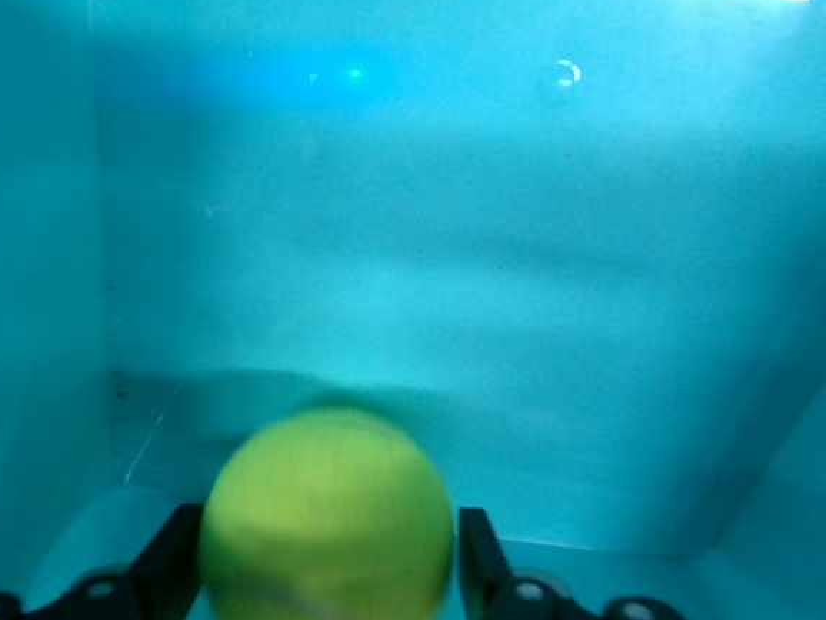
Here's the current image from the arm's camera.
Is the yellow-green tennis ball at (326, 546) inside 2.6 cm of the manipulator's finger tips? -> no
